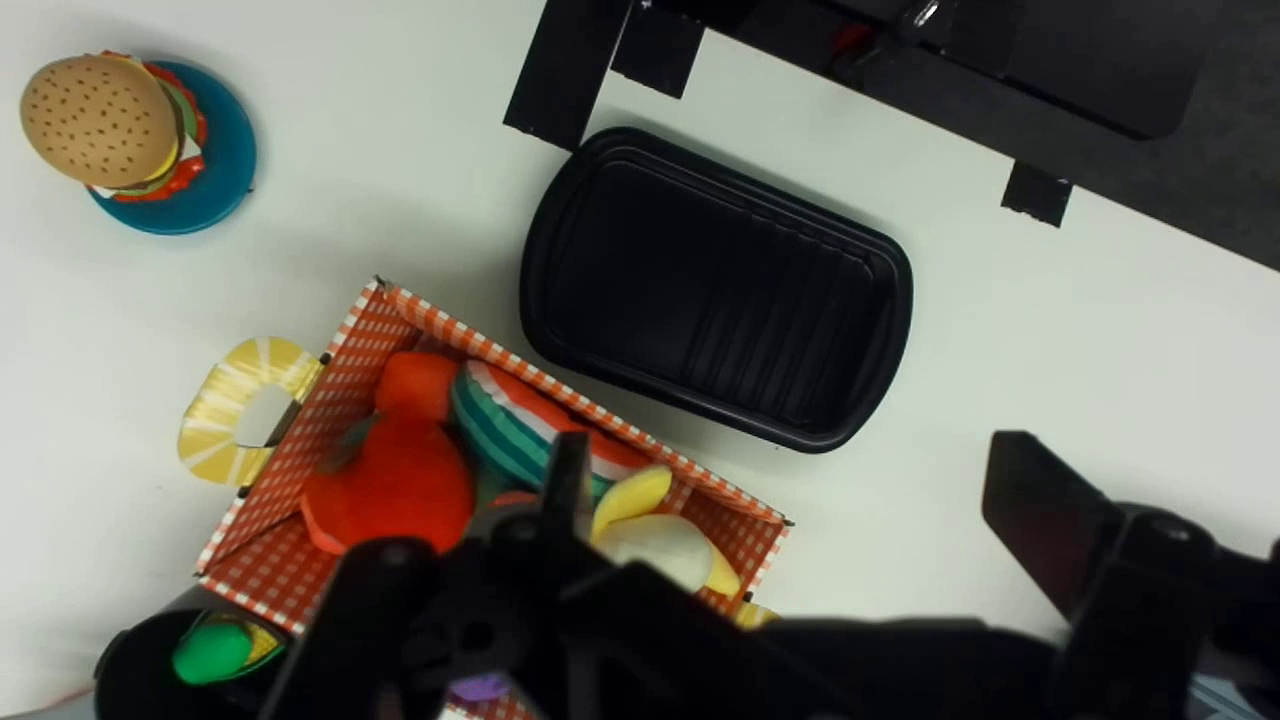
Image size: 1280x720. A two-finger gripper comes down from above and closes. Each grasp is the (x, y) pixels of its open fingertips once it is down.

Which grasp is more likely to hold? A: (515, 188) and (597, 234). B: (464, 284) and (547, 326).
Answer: A

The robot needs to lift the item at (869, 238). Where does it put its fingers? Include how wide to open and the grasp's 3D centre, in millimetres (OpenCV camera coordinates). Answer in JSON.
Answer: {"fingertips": [[743, 225], [763, 173]], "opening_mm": 37, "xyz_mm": [73, -109, 488]}

